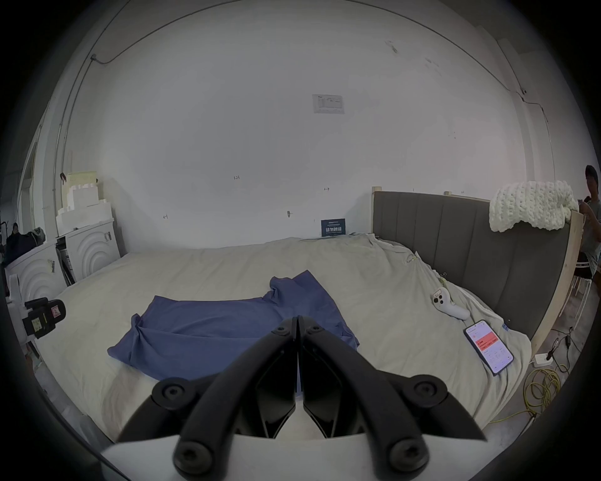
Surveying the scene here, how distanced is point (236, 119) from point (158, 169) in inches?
28.47

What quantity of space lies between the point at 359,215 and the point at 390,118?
83.3cm

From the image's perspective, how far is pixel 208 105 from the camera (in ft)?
3.049

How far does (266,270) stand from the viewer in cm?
74.3

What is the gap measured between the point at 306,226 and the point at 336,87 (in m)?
1.081

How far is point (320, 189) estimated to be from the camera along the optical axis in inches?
46.52

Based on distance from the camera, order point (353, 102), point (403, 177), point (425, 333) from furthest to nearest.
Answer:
point (403, 177)
point (353, 102)
point (425, 333)

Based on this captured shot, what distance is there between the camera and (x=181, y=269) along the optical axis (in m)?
0.772

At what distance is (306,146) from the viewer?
109.5 centimetres

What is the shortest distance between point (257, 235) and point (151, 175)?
1019 millimetres

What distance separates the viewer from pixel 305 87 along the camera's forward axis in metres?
0.962

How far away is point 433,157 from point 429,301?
4.595ft

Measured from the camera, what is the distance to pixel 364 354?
316mm

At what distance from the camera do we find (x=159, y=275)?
2.299 ft

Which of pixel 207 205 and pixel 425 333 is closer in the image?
pixel 425 333

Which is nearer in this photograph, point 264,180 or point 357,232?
point 264,180

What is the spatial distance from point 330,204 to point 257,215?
51.0 cm

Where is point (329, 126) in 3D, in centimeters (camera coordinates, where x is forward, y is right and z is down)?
(106.3, 20.1, -79.8)

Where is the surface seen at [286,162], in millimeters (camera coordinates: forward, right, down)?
(1114, -98, -527)

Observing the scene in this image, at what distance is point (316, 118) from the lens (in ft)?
3.416

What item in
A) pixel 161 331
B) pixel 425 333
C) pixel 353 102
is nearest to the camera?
pixel 425 333

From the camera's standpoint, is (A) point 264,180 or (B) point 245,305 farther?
(A) point 264,180

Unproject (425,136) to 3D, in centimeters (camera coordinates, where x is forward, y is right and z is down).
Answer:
(110.1, 106.2, -88.8)
